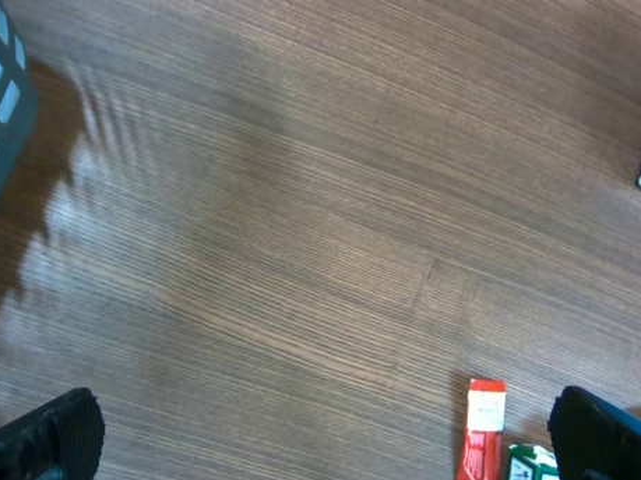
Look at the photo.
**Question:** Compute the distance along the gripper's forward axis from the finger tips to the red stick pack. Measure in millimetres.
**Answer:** 140mm

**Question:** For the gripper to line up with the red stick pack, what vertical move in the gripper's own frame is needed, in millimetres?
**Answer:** down 179mm

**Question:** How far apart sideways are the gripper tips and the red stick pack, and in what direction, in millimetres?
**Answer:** right 102mm

